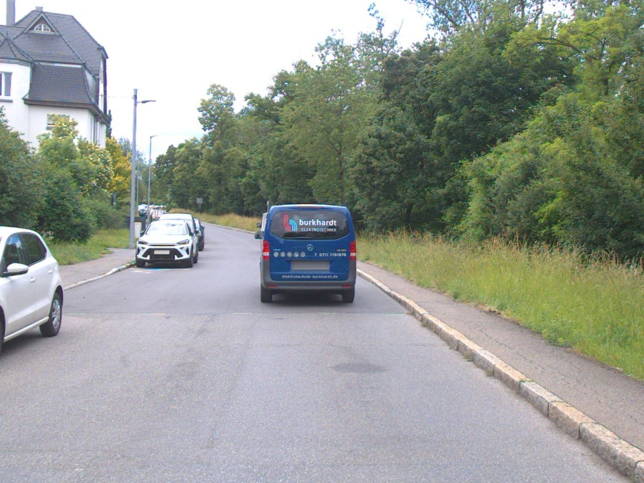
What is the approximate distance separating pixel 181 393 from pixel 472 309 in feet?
24.9

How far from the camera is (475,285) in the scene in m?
16.0

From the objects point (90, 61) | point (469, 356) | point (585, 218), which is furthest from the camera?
point (90, 61)

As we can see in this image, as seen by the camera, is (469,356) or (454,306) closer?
(469,356)

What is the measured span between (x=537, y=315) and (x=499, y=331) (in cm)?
170

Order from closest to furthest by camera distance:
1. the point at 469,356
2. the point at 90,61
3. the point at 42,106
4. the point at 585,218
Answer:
the point at 469,356 < the point at 585,218 < the point at 42,106 < the point at 90,61

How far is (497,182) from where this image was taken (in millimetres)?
22943

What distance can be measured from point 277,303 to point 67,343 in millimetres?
5504

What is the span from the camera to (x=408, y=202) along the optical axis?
134 feet

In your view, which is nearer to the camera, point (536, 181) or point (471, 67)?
point (536, 181)

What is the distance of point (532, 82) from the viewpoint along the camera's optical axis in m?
36.2

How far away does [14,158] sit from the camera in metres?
25.4

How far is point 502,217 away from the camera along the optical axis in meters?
23.0

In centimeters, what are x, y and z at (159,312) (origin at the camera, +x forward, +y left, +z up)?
(1354, 274, -115)

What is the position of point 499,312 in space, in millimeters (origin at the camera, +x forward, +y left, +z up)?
(13579, -3087, -1179)

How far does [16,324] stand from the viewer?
9.36 m

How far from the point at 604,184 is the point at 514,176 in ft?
16.3

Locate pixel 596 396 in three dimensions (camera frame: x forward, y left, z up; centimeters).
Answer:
(676, -238, -128)

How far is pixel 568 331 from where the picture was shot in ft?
35.5

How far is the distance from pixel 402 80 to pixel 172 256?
2085 centimetres

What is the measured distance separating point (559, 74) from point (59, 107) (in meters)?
38.3

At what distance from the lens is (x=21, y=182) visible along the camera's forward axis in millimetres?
25987

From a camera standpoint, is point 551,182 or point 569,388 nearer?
point 569,388
